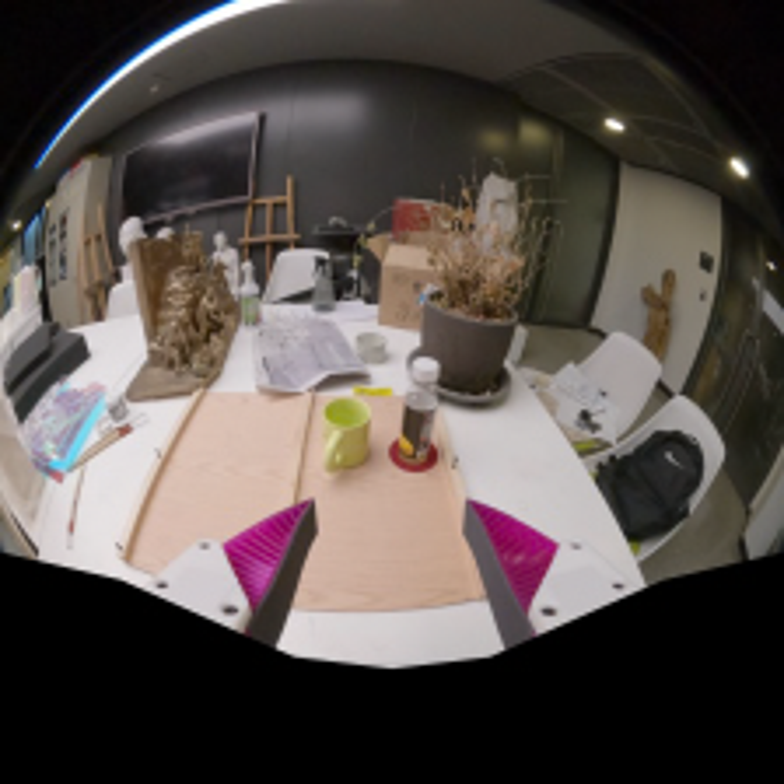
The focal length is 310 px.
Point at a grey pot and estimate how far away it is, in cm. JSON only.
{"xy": [470, 351], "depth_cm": 63.5}
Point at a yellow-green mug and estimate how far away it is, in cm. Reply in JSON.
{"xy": [348, 442], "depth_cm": 47.5}
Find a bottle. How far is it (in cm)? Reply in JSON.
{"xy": [421, 397], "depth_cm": 45.4}
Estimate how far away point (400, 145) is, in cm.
193.3
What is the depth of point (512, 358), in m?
2.46
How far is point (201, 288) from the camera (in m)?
0.70
